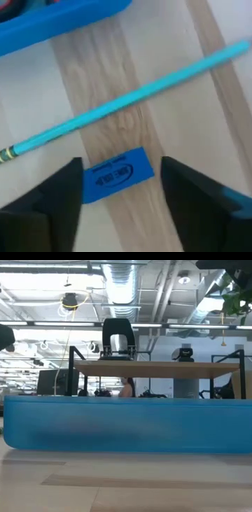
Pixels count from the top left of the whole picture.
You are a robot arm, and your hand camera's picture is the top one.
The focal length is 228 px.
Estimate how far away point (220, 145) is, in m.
0.147
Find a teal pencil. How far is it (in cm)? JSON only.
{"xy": [119, 105], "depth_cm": 14.7}
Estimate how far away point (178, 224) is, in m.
0.088
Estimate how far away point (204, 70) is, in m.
0.145
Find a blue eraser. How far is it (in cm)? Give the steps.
Pixel: (115, 174)
Edges: (107, 160), (119, 190)
Size in pixels = sqrt((119 - 107)^2 + (190 - 160)^2) = 32 px
True size ≈ 2.0 cm
Distance from the camera = focal length * true size / size in pixels = 228 * 2.0 / 32 = 14.2 cm
